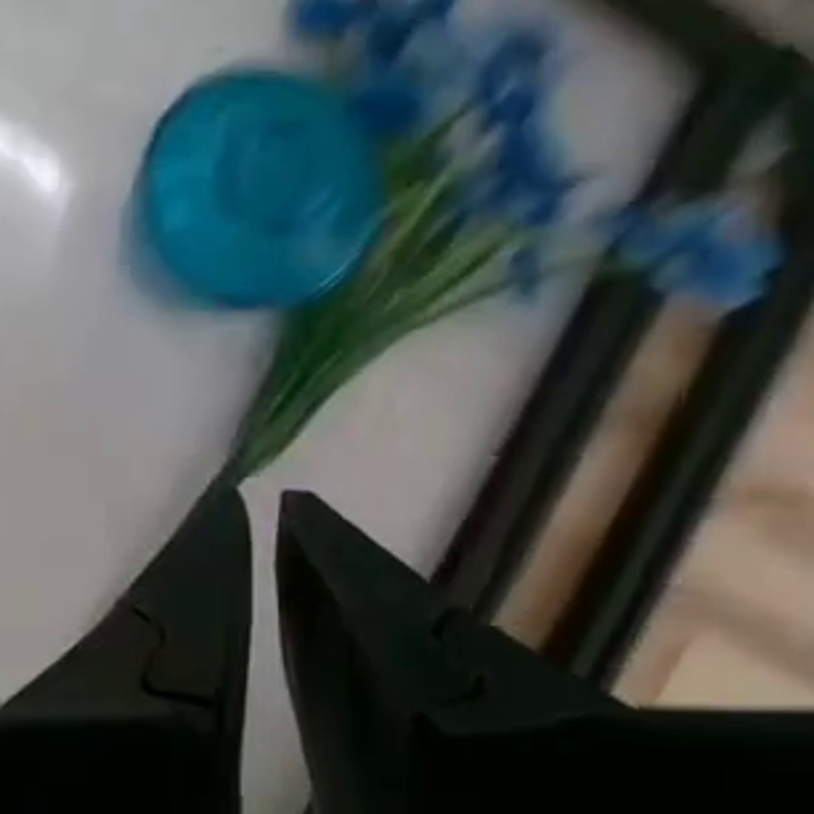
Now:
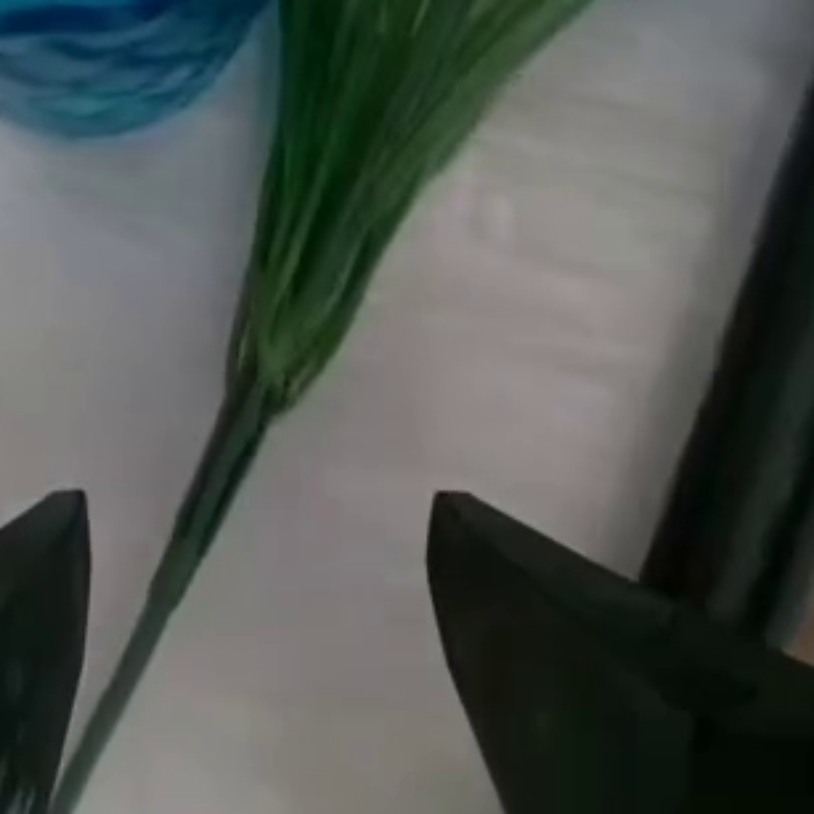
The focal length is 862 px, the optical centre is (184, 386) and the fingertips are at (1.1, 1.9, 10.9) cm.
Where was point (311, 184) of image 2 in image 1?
[282, 369]
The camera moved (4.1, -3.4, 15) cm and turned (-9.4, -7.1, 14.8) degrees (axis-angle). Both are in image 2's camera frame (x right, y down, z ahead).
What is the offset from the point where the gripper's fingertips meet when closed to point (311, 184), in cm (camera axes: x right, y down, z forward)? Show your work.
In image 1: (282, 369)
Lens distortion: small
With the camera's turn undone = (282, 369) rotated by (9.4, 7.1, -14.8) degrees = (368, 185)
Parallax in x = 368 - 311 = 57 px
Pixels from centre = 368 - 184 = 184 px
Depth = (focal length * move right - pixels from centre * move ahead) / parallax = (862 * 4.1 - 184 * 15) / 57 = (3534.2 - 2760) / 57 = 774.2 / 57 = 13.6 cm
Right of the camera = (x - centre x) * depth / focal length = (311 - 184) * 13.6 / 862 = 2.0 cm
Down from the camera = (y - centre y) * depth / focal length = (184 - 386) * 13.6 / 862 = -3.2 cm
Offset = (right, down, depth) - fingertips = (2.0, -3.2, 13.6) - (1.1, 1.9, 10.9) = (0.9, -5.1, 2.7) cm
Between the fingers? no
